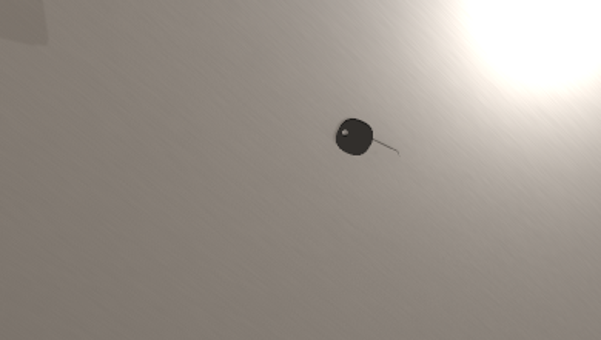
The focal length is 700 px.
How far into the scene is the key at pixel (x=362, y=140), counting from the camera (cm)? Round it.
The depth is 39 centimetres.
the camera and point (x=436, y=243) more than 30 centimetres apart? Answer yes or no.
Yes.
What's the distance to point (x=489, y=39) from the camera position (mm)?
About 366 millimetres.
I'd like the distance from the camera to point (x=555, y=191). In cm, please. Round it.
Depth: 39 centimetres.
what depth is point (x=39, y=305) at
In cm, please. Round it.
That's 46 centimetres.
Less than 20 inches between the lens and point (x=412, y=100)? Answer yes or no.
Yes.
